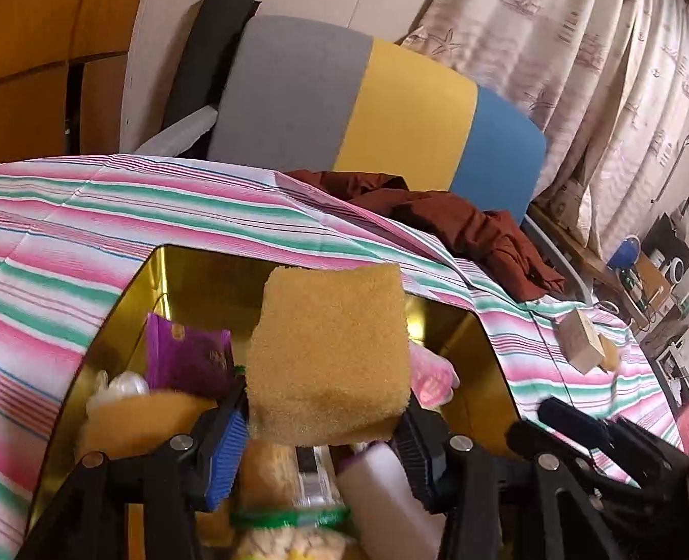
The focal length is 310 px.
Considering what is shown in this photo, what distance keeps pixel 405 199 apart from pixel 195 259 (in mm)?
386

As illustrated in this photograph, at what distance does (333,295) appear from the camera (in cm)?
11.3

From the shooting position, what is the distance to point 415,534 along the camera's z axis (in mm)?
111

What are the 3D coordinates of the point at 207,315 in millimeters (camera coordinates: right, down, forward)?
(-108, 27, 229)

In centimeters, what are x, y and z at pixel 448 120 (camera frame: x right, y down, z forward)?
(33.3, -50.0, 85.4)

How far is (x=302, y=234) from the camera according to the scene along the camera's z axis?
344 mm

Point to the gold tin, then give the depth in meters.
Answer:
(123,330), 0.157 meters

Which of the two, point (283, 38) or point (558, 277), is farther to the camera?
point (283, 38)

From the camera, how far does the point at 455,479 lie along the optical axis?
0.07 meters

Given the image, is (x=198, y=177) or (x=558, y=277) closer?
(x=198, y=177)

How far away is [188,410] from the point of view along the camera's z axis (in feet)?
0.35

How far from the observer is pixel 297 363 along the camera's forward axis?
93mm

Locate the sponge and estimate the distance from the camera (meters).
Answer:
[330, 356], 0.096 meters

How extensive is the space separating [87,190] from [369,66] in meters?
0.80

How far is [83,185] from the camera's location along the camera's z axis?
0.974 ft

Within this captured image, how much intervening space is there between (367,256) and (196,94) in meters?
0.85

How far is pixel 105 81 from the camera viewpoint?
2.228ft

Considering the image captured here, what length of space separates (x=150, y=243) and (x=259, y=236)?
117 millimetres

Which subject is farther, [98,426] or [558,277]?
[558,277]
